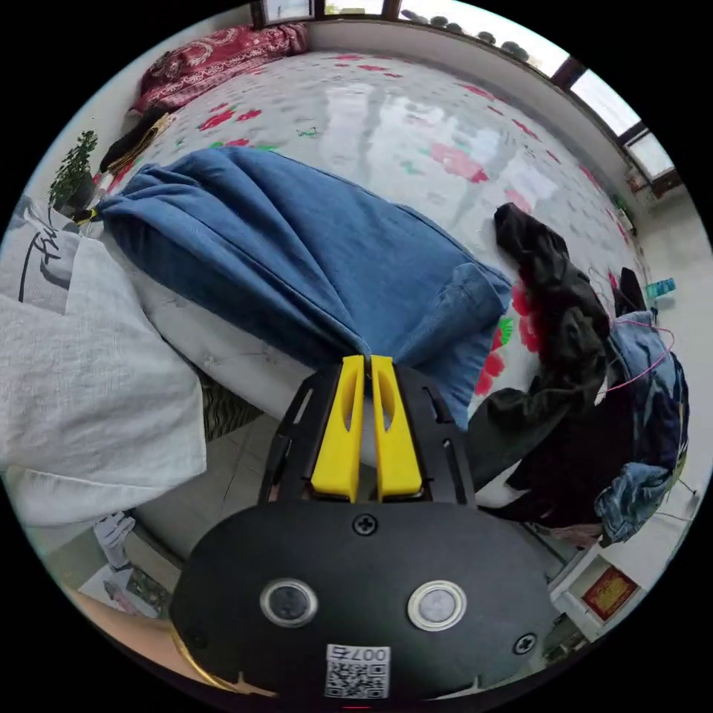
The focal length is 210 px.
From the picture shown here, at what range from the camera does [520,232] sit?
19.3 centimetres

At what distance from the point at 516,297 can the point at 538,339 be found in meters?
0.065

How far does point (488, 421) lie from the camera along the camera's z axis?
201 millimetres

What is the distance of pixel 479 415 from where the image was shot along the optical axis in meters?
0.204

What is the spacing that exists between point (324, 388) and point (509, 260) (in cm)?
29.9

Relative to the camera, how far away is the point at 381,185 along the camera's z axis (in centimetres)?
21.7

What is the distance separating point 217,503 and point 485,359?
133.7cm

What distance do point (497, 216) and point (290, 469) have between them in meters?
0.361

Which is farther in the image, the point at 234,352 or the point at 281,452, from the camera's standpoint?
the point at 234,352

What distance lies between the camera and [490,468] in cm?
19.1

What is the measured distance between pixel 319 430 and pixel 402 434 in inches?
1.23

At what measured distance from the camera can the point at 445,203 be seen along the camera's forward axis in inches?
8.71

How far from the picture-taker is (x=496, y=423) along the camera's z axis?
0.200m

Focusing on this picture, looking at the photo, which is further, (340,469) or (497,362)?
(497,362)

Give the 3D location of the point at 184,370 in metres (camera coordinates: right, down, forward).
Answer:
(-0.206, 0.009, 0.196)

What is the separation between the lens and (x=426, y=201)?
8.64 inches

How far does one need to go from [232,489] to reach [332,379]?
1.165 m

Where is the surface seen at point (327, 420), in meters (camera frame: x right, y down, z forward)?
(-0.012, 0.023, 0.080)

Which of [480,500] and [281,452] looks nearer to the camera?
[281,452]

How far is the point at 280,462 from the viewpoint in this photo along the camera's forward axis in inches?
2.58

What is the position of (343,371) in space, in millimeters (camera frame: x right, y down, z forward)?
(-7, 4, 104)
